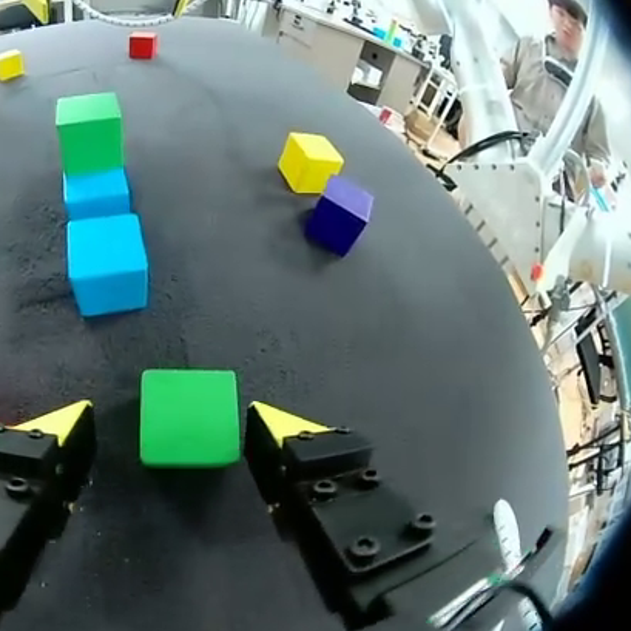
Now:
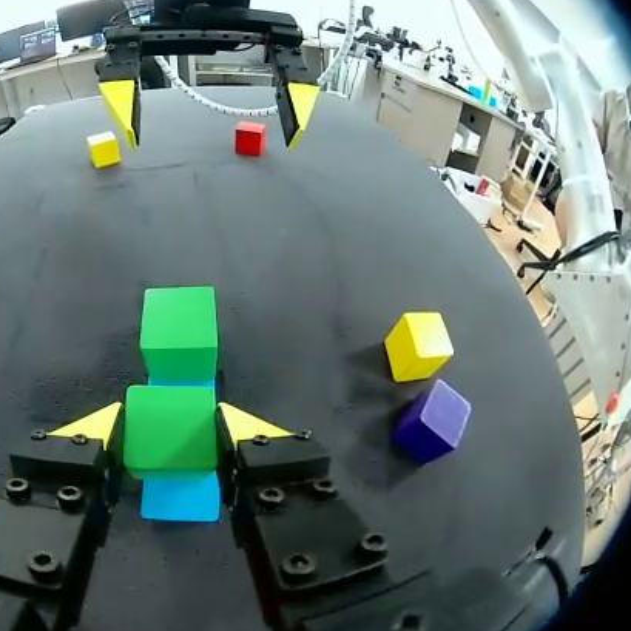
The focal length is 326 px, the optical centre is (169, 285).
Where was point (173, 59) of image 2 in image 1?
[68, 8]
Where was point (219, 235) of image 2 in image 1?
hidden
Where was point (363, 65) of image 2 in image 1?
[262, 6]
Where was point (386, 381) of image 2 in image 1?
[287, 192]
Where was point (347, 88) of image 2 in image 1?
[245, 25]
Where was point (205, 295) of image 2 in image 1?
[110, 98]
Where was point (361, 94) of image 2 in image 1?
[260, 32]
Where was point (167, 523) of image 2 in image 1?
[102, 319]
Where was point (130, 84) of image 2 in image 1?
out of view
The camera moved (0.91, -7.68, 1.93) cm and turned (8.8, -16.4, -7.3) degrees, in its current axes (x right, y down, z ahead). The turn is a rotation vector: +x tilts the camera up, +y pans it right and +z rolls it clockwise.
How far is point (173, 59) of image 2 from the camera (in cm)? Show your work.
Same point in image 1: (68, 8)
Lens distortion: too large to triangulate
Depth by eye ≈ 190.3 cm
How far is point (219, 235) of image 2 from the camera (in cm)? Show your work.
Same point in image 1: hidden, so can't triangulate
Depth by eye ≈ 25.6 cm
